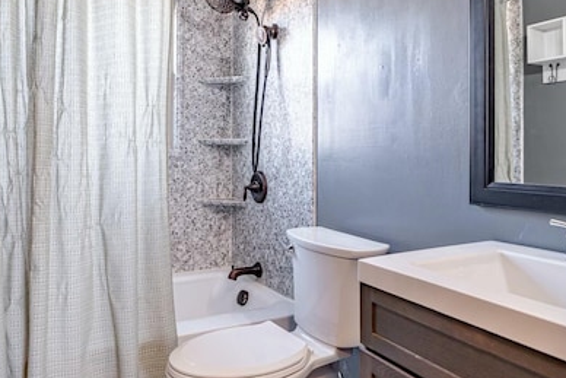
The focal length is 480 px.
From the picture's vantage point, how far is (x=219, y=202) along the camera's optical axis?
295cm

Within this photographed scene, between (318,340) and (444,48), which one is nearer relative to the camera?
(444,48)

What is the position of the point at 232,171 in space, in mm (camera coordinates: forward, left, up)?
(3085, 314, 118)

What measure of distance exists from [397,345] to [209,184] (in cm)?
213

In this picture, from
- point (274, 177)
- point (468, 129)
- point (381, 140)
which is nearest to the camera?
point (468, 129)

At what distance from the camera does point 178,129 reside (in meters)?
2.96

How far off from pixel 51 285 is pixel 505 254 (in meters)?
1.60

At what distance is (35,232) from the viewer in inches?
72.3

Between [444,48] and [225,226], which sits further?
[225,226]

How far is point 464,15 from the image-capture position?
57.0 inches

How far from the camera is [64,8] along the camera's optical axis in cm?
185

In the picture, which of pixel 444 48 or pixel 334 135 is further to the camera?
pixel 334 135

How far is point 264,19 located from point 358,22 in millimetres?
866

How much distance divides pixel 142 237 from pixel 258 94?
3.65ft

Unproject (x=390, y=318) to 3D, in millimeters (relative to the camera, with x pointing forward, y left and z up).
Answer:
(1117, -249, -297)

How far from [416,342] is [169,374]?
3.18 ft

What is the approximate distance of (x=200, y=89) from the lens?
2989mm

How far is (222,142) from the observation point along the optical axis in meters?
2.89

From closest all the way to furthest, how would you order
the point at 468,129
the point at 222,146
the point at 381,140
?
1. the point at 468,129
2. the point at 381,140
3. the point at 222,146

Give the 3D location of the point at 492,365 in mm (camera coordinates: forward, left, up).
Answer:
(857, -374, -313)

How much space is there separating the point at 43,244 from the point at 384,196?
1282 millimetres

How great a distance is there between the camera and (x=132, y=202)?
200 cm

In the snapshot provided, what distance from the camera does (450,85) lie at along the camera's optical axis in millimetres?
1510
